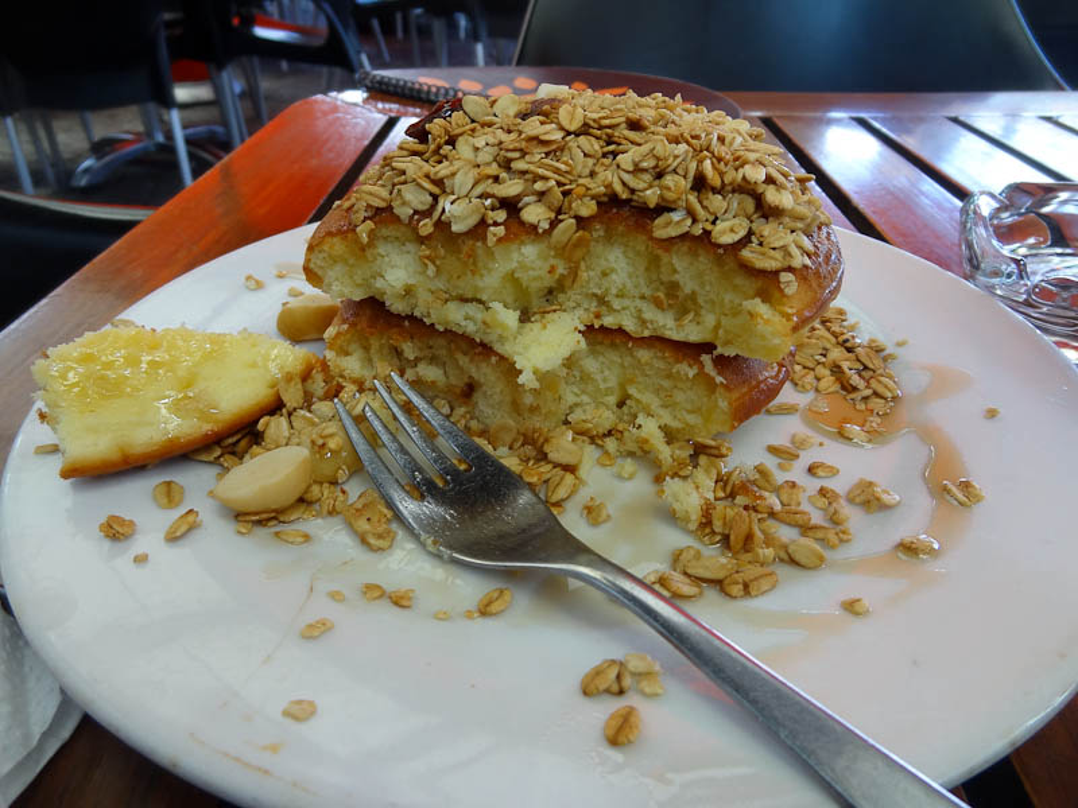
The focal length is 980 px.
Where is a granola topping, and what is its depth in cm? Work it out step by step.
Position in the image: (597, 169)
Edges: (383, 160), (819, 205)
Size in pixels = √((819 − 383)² + (205 − 160)²) = 438 px
Actual size ≈ 10.5 cm
Depth = focal length × actual size / size in pixels = 980 × 10.5 / 438 = 23.5 cm
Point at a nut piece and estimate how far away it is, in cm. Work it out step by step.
Position in the image: (266, 481)
Edges: (217, 500), (310, 463)
Size in pixels = √((310 − 217)² + (500 − 463)²) = 100 px
Actual size ≈ 2.2 cm
Depth = focal length × actual size / size in pixels = 980 × 2.2 / 100 = 21.6 cm
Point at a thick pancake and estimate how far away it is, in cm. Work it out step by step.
Position in the image: (584, 229)
Edges: (325, 221), (834, 237)
Size in pixels = √((834 − 325)² + (237 − 221)²) = 509 px
Actual size ≈ 12.4 cm
Depth = focal length × actual size / size in pixels = 980 × 12.4 / 509 = 23.9 cm
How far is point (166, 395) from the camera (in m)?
0.227
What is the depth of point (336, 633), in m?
0.185
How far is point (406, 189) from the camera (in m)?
0.238
